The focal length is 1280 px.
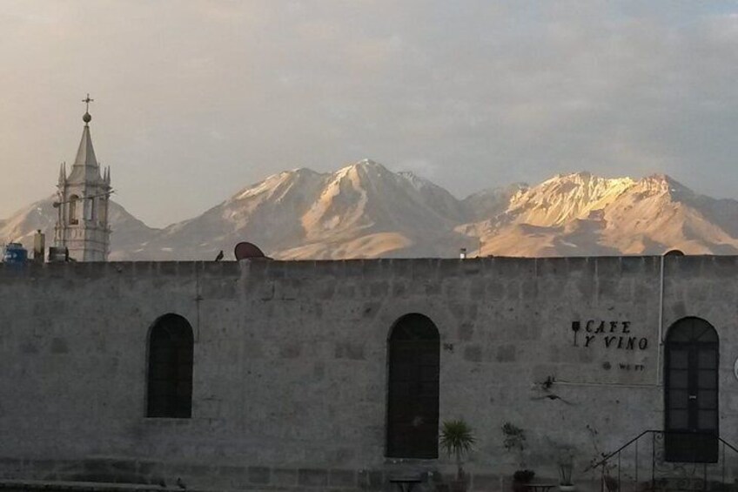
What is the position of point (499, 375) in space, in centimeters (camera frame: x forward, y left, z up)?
(2116, -217, -215)

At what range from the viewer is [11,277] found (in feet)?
80.9

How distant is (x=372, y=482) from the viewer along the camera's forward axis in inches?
851

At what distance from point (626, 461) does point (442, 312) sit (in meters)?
3.87

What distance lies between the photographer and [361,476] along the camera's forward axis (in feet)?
71.2

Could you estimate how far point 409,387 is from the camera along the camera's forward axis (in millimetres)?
21875

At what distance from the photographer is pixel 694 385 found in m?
20.2

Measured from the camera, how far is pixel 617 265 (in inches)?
813

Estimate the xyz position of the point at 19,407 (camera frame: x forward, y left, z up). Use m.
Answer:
(24.20, 6.62, -3.05)

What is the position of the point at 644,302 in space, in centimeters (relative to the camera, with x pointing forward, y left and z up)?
(2045, -441, -91)

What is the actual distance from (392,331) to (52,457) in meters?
7.07

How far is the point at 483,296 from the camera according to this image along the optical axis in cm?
2133

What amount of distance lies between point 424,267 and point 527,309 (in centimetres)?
192

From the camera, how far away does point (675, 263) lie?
20250 mm

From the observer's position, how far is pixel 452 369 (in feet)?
70.2

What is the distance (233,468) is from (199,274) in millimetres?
3535

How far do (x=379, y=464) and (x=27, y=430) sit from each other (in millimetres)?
7062

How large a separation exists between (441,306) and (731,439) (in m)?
5.13
